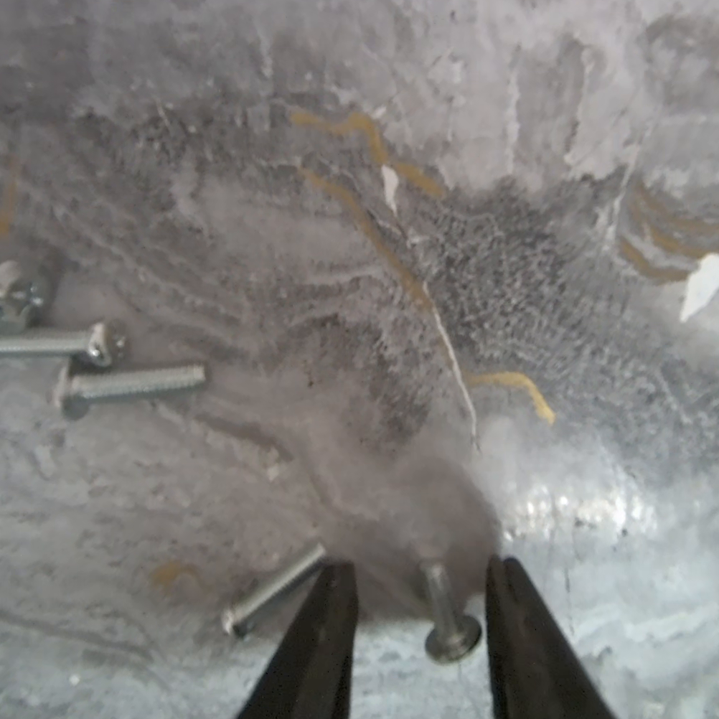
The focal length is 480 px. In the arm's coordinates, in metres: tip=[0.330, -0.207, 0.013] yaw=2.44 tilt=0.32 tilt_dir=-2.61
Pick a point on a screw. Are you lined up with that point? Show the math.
Screw: at (454, 636)
Spot straight below the gripper: (420, 573)
Gap right in the picture ≈ 0.007 m
Gap up in the picture ≈ -0.014 m
Picture right, in the arm's axes = (cos(yaw), sin(yaw)) = (cos(2.44), sin(2.44)) = (-0.764, 0.645)
Picture up, in the arm's axes = (-sin(yaw), cos(yaw)) = (-0.645, -0.764)
Move = gap right × picture right + gap up × picture up = 0.007 × (-0.764, 0.645) + (-0.014) × (-0.645, -0.764) = (0.004, 0.015) m
Goal = tip + move = (0.330, -0.207) + (0.004, 0.015) = (0.334, -0.192) m
Length of the move = √(0.004² + 0.015²) = 0.016 m
Lined up (within 0.02 m)? 0.016 < 0.02, so yes
